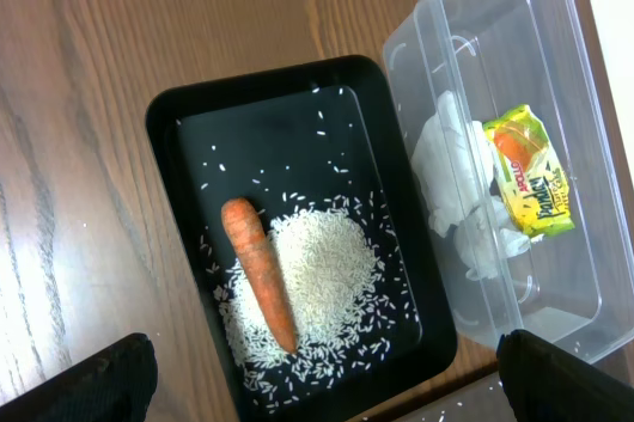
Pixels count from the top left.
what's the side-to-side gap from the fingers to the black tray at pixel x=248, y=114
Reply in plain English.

It's 6.3 cm to the left.

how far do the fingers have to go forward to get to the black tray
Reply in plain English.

Around 25.2 cm to go.

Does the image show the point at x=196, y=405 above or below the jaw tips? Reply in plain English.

The point at x=196, y=405 appears below the jaw tips in the image.

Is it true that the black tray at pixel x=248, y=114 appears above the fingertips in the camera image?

Yes.

